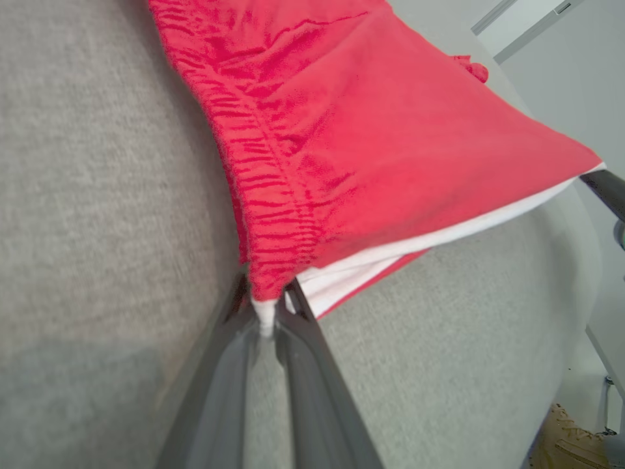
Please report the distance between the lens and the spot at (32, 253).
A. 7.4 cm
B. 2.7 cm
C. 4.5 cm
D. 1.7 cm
A
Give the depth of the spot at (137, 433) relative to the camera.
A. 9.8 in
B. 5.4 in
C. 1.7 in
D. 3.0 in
D
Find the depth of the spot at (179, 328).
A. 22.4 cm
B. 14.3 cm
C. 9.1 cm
C
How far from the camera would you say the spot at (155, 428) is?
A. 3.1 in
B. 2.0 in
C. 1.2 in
A
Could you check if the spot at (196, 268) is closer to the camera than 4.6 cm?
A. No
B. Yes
A
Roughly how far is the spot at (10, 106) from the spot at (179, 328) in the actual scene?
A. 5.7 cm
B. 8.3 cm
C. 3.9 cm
B
